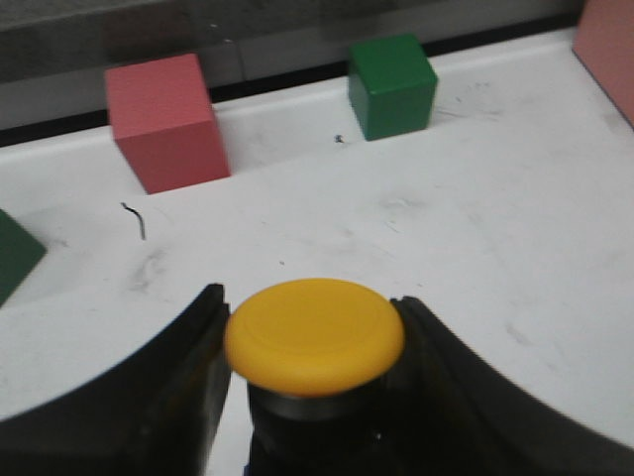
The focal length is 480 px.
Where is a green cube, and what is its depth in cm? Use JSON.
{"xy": [392, 79], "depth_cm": 32.2}
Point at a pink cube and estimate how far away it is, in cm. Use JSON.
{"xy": [165, 133], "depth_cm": 29.2}
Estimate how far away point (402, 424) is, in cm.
10.3
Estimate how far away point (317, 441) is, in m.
0.094
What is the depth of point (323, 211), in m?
0.329
